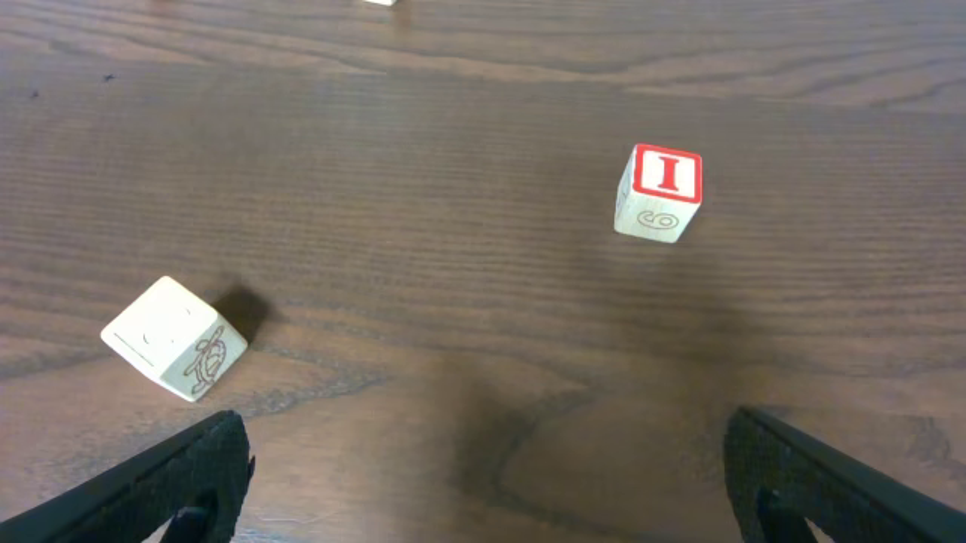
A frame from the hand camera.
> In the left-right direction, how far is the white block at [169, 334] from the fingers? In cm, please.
left by 11
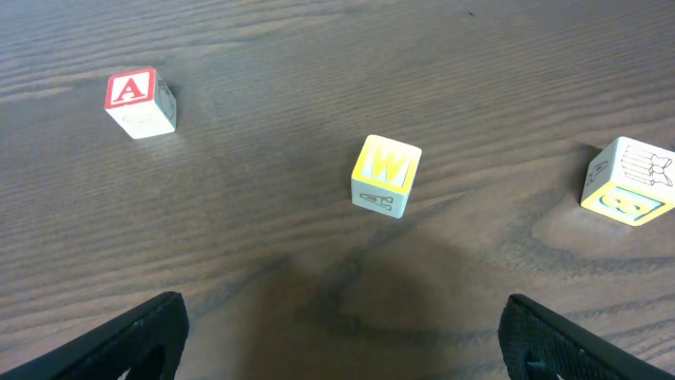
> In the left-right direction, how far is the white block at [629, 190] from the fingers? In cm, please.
right by 14
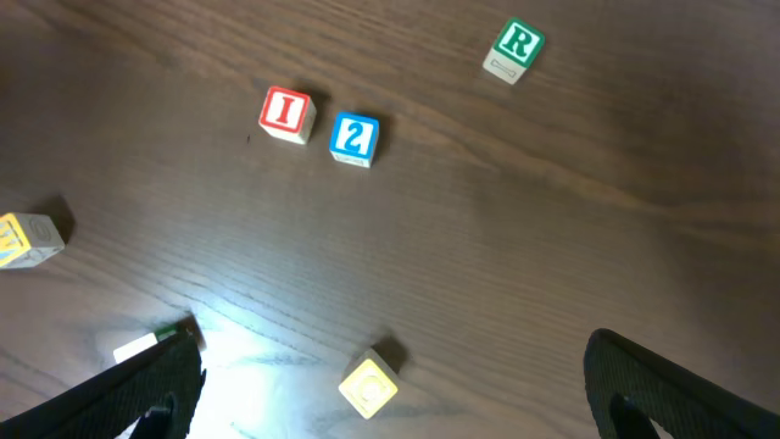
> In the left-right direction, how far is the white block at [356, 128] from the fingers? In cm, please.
left by 2
